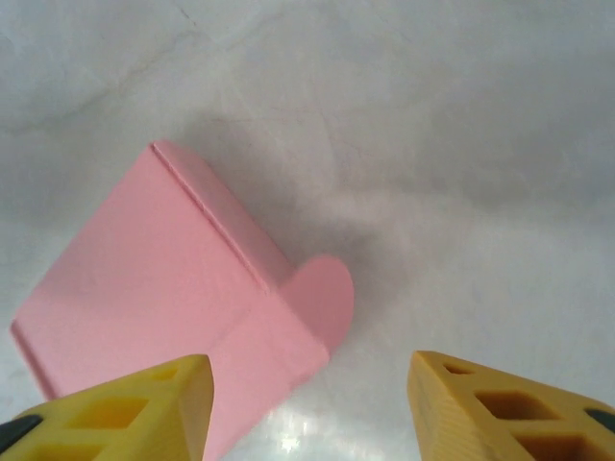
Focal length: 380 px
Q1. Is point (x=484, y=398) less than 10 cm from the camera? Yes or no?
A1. Yes.

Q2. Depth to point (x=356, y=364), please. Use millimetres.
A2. The depth is 197 mm.

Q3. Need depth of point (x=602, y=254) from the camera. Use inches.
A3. That's 6.4 in.

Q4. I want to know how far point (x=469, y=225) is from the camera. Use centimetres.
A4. Close to 18.1 cm.

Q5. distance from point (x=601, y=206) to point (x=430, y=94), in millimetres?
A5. approx 91 mm

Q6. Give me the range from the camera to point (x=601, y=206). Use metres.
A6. Maybe 0.164 m.

